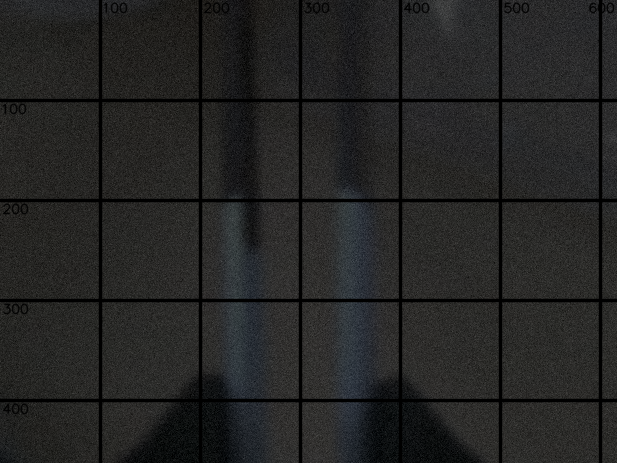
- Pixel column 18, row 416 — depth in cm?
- 35.0 cm
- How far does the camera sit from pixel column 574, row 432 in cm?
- 32.2 cm
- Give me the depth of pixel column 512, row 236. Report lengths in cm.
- 33.1 cm
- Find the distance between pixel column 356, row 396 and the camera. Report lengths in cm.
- 14.0 cm
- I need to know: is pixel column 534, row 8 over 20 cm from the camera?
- yes
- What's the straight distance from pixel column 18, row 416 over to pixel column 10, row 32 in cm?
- 15.8 cm
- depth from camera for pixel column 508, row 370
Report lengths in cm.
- 32.7 cm
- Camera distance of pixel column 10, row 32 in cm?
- 36.3 cm
